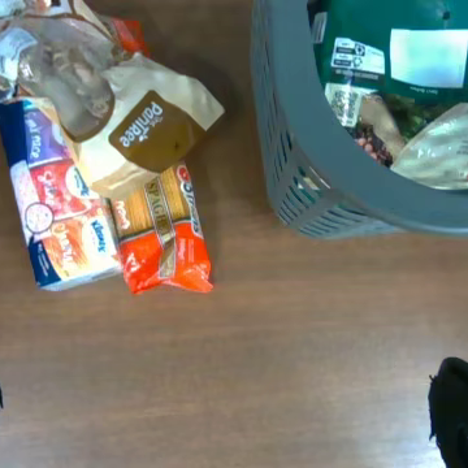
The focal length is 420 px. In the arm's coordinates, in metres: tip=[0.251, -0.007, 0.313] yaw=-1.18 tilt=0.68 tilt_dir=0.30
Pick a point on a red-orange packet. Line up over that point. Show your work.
Red-orange packet: at (163, 247)
Spot straight below the gripper: (204, 341)
Error right in the image ≈ -0.040 m
Error up in the image ≈ 0.084 m
Image right, in the arm's axes = (cos(yaw), sin(yaw)) = (cos(-1.18), sin(-1.18)) = (0.381, -0.925)
Image up, in the arm's axes = (-sin(yaw), cos(yaw)) = (0.925, 0.381)
Move = error right × image right + error up × image up = -0.040 × (0.381, -0.925) + 0.084 × (0.925, 0.381) = (0.062, 0.069) m
New position = tip + move = (0.251, -0.007) + (0.062, 0.069) = (0.313, 0.062) m
Distance to move = √(0.062² + 0.069²) = 0.093 m
Lined up before the move (within 0.02 m)? 0.093 ≥ 0.02, so no
